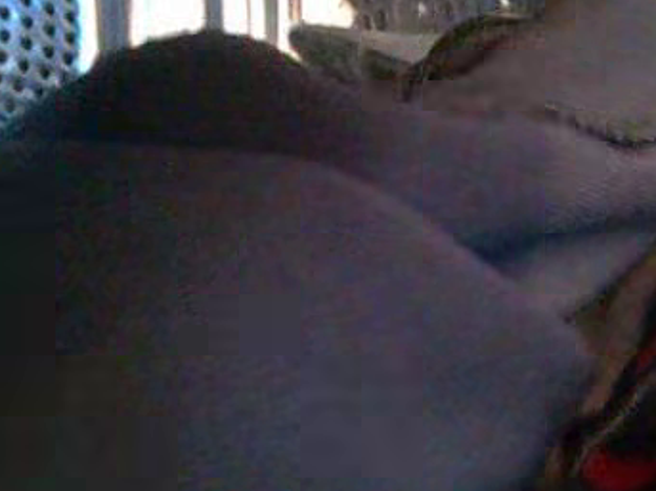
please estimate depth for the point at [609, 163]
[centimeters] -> 8.4 centimeters
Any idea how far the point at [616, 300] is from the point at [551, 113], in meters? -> 0.023 meters
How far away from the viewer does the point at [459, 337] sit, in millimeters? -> 69 millimeters
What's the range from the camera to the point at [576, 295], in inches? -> 3.3 inches
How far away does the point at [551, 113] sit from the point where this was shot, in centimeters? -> 8.5 centimeters
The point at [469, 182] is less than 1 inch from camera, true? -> No
